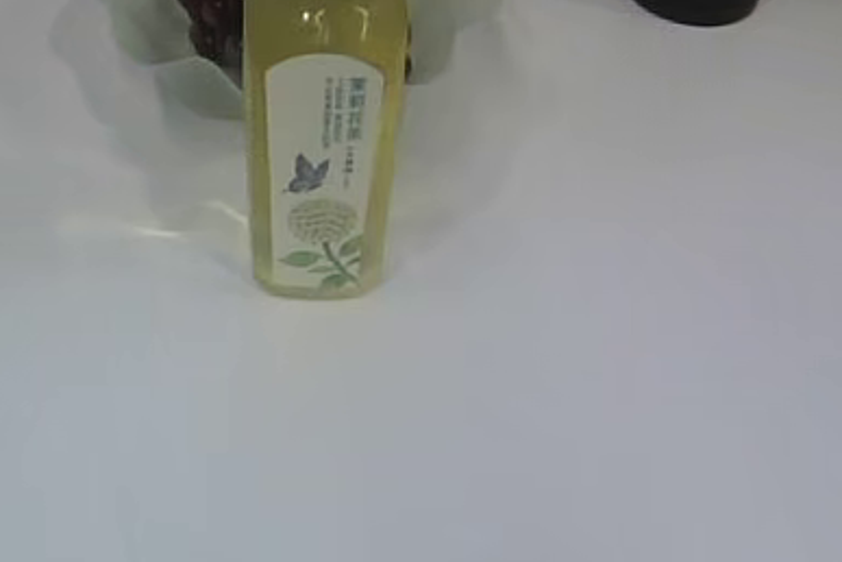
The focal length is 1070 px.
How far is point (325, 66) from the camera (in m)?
0.39
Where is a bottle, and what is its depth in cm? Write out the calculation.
Pixel: (325, 16)
Edges: (246, 96), (401, 96)
Apparent size = 401 - 246 = 155 px
True size ~ 5.9 cm
Depth = focal length * true size / apparent size = 1070 * 5.9 / 155 = 40.7 cm
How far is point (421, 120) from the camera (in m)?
0.57
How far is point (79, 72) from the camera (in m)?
0.58
